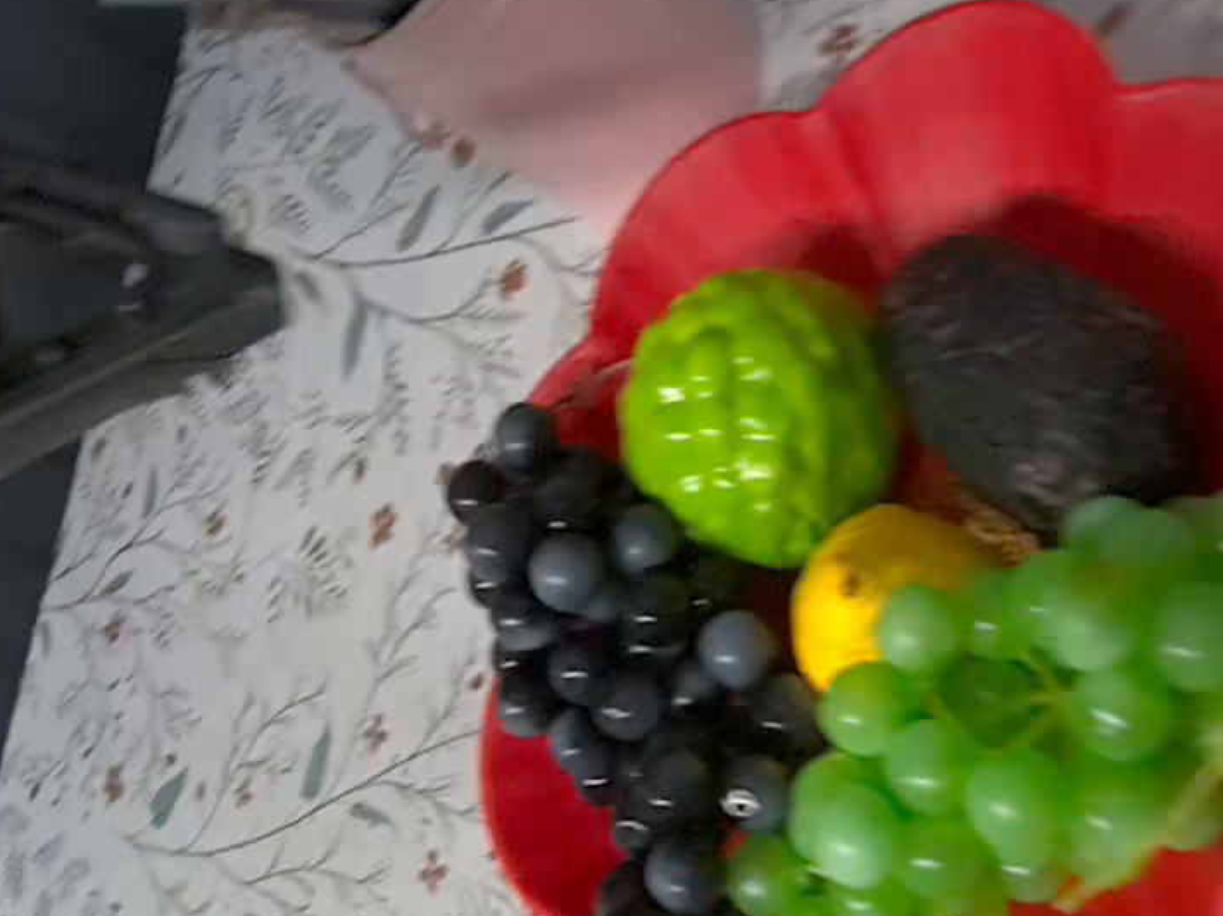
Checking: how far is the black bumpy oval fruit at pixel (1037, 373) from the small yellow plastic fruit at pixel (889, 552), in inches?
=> Around 1.9 in.
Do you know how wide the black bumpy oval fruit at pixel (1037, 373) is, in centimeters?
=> Around 5.9 cm.
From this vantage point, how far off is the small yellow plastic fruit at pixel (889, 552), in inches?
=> Around 10.4 in.
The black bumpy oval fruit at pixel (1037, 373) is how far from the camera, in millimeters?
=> Around 246 mm.
